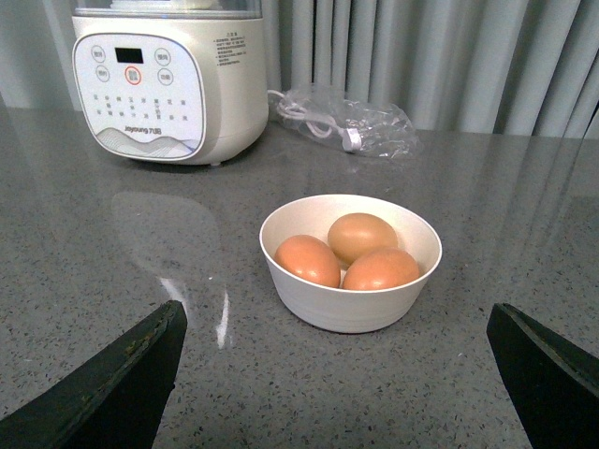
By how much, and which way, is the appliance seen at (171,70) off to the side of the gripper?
Just about 5.5 in to the left.

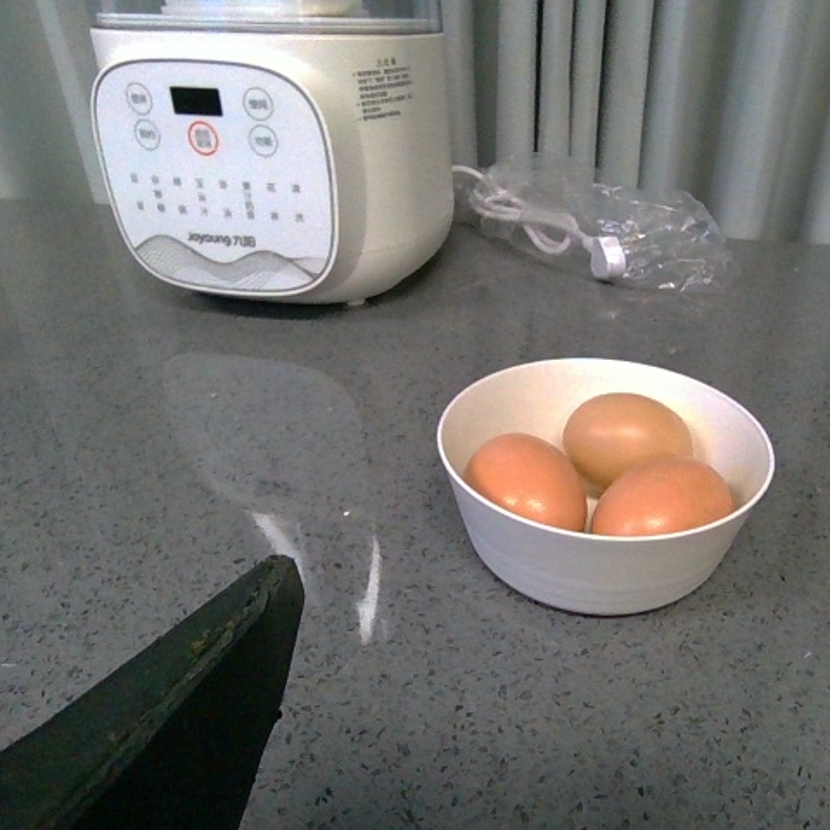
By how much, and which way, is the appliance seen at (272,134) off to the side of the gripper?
Just about 5.6 in to the left.

